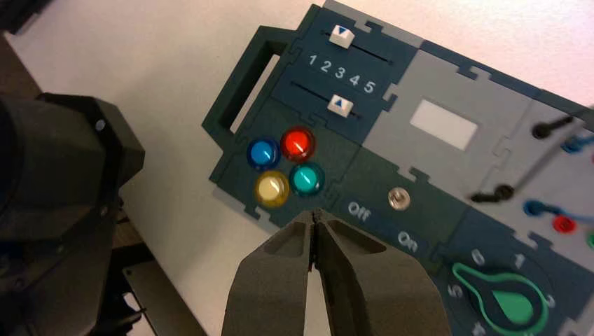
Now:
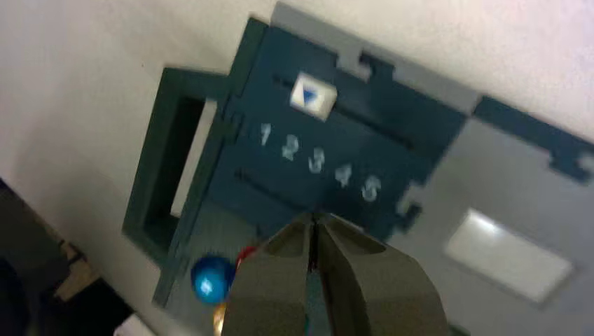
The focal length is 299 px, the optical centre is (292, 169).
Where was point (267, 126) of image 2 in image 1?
[315, 54]
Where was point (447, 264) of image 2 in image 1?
[412, 129]
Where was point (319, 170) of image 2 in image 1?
[341, 76]
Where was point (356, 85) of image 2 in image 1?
[363, 35]
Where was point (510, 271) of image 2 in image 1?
[447, 131]
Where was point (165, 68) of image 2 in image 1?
[260, 26]
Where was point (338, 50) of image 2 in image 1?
[356, 19]
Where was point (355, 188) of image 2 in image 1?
[361, 86]
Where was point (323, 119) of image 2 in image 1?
[346, 47]
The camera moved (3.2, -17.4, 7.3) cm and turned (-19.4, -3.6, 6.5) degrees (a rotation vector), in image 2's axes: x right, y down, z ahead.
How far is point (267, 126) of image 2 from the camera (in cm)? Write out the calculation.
Match in image 1: (315, 54)
Lens distortion: small
Corrected for the turn = (315, 54) rotated by (19.4, 3.6, -6.5) degrees = (319, -91)
Parallax in y = -91 - 126 = -217 px
Pixels from centre = -91 - 169 = -260 px
Depth = (focal length * move down - pixels from centre * move ahead) / parallax = (299 * (-17.4) - (-260) * 7.3) / (-217) = (-5202.6 - (-1898)) / (-217) = -3304.6 / (-217) = 15.2 cm
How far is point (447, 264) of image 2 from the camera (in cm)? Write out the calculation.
Match in image 1: (412, 129)
Lens distortion: small
Corrected for the turn = (412, 129) rotated by (19.4, 3.6, -6.5) degrees = (439, -4)
Parallax in y = -4 - 264 = -268 px
Pixels from centre = -4 - 169 = -173 px
Depth = (focal length * move down - pixels from centre * move ahead) / parallax = (299 * (-17.4) - (-173) * 7.3) / (-268) = (-5202.6 - (-1262.9)) / (-268) = -3939.7 / (-268) = 14.7 cm
